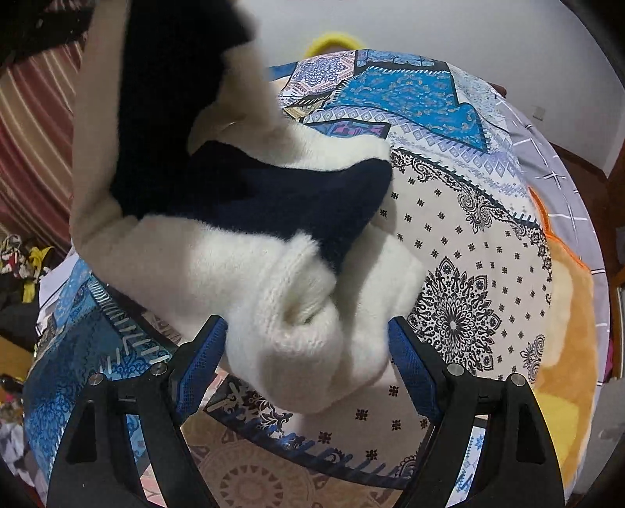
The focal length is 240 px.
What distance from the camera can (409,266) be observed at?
0.486 ft

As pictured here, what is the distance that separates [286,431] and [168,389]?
67 mm

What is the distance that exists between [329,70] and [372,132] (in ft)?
1.18

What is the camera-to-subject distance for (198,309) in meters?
0.12

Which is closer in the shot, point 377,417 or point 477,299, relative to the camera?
point 377,417

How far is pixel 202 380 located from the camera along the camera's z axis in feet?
0.26

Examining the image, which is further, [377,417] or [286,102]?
[286,102]

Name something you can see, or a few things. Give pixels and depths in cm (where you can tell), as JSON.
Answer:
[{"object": "orange plush blanket", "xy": [566, 332]}, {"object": "bedspread", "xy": [469, 274], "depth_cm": 17.0}, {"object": "garment", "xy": [305, 313]}]

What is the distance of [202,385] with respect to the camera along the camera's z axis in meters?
0.08

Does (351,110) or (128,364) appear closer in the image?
(128,364)

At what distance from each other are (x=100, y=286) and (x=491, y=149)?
20.28 inches

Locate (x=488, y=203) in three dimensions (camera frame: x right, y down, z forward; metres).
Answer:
(0.188, -0.057, 0.190)

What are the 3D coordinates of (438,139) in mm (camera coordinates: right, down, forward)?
(175, -159, 255)

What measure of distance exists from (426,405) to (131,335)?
0.584 ft

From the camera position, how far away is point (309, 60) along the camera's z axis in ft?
1.58

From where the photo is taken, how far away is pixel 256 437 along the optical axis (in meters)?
0.10

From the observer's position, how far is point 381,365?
4.48 inches

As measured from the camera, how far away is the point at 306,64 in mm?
482
